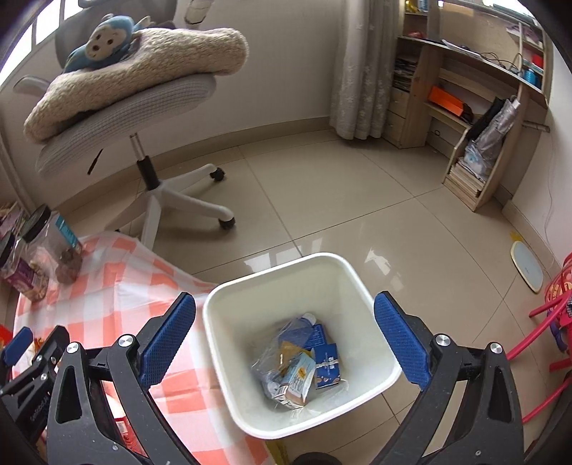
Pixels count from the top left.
Q: Give me the depth of pixel (402, 61).
A: around 85.6 cm
Q: Which one is less deep in the scene, pixel (147, 167) or pixel (343, 343)?
A: pixel (343, 343)
Q: What's the depth to pixel (114, 302)?
A: around 26.6 cm
Q: depth check: pixel (375, 159) vs pixel (129, 107), which is farther
A: pixel (375, 159)
Q: Estimate depth: pixel (241, 107).
A: around 102.7 cm
Q: How far does pixel (129, 107) sit from pixel (147, 167)?
A: around 35.7 cm
